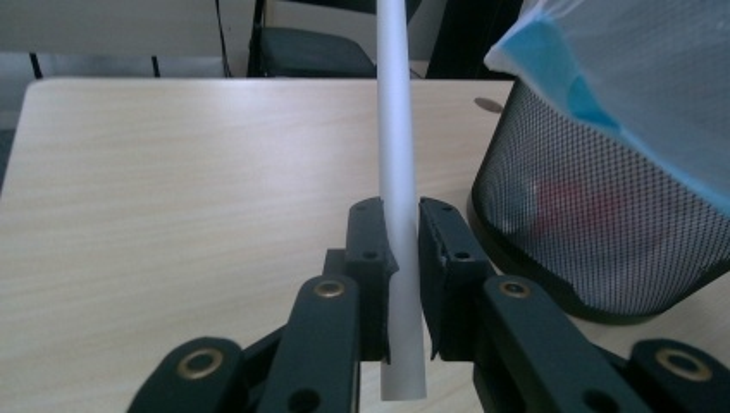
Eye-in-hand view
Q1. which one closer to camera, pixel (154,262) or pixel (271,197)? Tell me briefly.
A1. That's pixel (154,262).

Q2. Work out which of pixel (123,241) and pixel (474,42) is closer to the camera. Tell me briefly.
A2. Pixel (123,241) is the nearer one.

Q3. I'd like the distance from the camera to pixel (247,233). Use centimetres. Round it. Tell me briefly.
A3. The camera is 28 cm from pixel (247,233).

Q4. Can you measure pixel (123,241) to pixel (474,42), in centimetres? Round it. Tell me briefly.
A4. roughly 162 cm

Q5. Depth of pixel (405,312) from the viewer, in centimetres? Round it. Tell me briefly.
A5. Depth: 9 cm.

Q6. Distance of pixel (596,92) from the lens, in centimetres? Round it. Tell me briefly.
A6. About 17 cm from the camera.

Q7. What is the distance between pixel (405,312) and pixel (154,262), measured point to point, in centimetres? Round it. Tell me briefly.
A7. About 21 cm.

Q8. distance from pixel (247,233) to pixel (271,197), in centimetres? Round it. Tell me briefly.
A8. That's roughly 5 cm.

